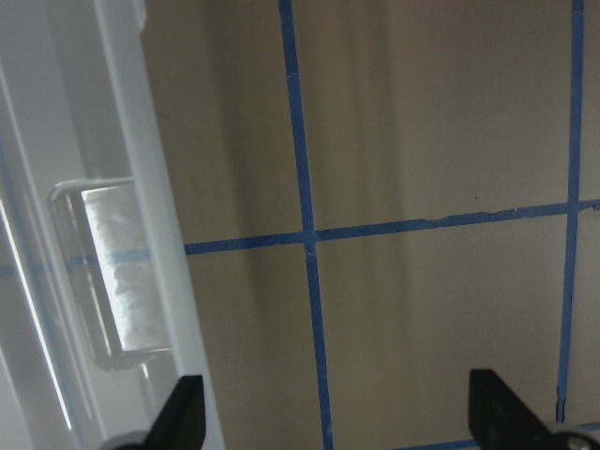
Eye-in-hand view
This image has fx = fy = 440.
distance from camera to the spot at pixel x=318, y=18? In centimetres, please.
34.3cm
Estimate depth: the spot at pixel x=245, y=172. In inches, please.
14.6in
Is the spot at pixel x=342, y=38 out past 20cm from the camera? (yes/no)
yes
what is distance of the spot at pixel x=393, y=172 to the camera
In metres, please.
0.377m
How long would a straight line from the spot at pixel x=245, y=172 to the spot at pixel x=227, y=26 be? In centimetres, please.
11.5cm
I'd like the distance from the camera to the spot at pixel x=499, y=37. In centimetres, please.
35.3cm
